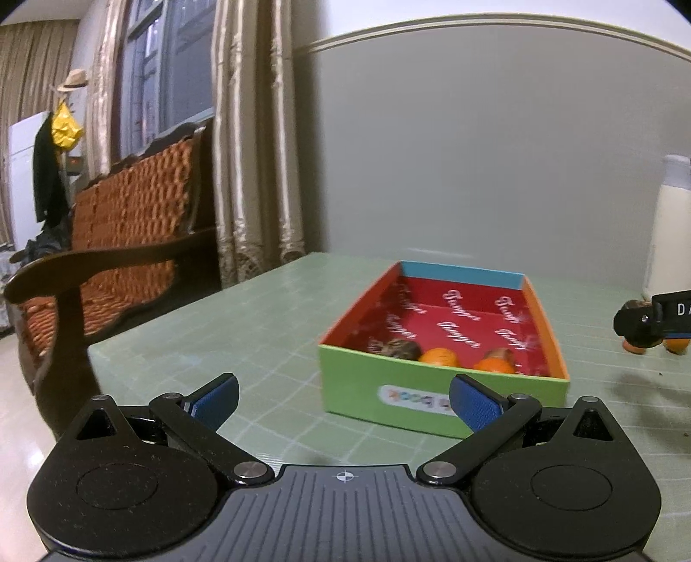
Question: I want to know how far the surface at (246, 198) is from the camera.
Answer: 68.8 centimeters

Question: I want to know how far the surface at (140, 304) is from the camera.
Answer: 68.9 centimeters

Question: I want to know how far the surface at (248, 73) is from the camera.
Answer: 59.6 centimeters

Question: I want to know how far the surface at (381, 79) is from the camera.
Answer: 59.8 centimeters

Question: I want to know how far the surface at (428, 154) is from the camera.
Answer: 60.8 centimeters

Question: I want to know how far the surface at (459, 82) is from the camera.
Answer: 51.9 centimeters

